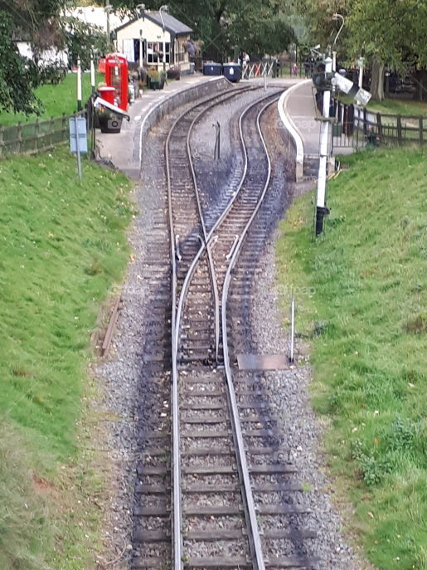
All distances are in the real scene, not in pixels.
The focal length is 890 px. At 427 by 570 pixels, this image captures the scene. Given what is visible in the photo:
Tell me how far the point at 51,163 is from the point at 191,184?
5.46m

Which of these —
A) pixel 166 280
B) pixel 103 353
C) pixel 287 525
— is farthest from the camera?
pixel 166 280

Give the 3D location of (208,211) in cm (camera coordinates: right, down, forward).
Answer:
(-15, -232, 2841)

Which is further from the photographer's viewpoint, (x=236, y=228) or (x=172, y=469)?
(x=236, y=228)

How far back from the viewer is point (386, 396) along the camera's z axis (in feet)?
47.8

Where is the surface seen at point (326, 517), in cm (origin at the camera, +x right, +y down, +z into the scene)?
(150, 308, 1195)

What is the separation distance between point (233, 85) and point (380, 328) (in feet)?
167

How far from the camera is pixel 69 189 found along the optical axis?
27.0 meters

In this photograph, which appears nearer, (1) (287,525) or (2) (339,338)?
(1) (287,525)

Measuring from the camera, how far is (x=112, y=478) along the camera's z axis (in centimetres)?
1313

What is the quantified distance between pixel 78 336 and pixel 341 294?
5.94 metres

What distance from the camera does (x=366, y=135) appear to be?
1392 inches

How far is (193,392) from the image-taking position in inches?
616

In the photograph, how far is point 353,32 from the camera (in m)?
32.3

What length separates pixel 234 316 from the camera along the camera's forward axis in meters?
19.5

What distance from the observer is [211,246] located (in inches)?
968

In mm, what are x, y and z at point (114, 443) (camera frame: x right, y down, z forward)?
(-1509, 2434, 14087)

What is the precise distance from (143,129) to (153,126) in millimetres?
3418

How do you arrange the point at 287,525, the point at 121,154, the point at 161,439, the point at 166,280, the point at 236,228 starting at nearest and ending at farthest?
the point at 287,525 < the point at 161,439 < the point at 166,280 < the point at 236,228 < the point at 121,154

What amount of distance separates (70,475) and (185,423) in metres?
2.28

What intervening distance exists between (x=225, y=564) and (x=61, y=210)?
1568 centimetres

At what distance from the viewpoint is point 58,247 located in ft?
72.5

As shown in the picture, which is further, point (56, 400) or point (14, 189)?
point (14, 189)
